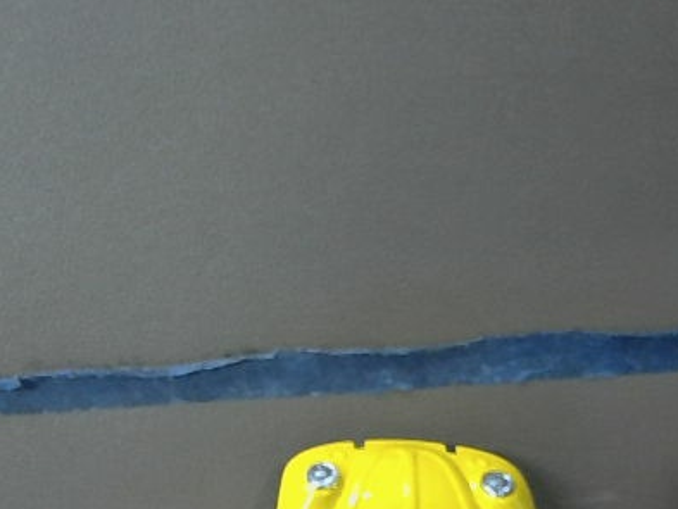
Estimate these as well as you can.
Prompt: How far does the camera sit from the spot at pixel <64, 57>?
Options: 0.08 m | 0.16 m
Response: 0.16 m

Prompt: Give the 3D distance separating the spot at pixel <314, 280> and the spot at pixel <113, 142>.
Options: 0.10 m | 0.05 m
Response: 0.05 m

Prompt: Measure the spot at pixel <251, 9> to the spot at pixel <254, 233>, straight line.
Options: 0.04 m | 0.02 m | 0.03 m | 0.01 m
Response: 0.04 m

